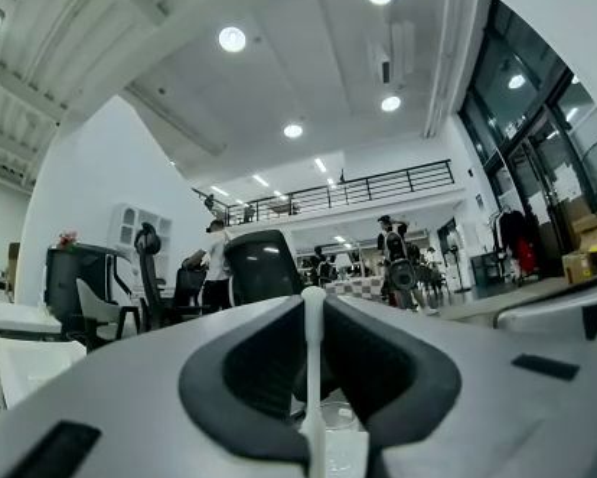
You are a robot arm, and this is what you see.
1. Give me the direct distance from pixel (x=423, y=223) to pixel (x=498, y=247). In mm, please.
Approx. 3493 mm.
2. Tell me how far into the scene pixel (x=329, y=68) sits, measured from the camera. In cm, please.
Approx. 448.9 cm.
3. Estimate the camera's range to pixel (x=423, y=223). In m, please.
Approx. 7.016 m.
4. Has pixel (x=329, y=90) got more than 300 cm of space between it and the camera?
Yes.
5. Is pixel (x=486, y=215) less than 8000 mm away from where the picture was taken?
Yes.
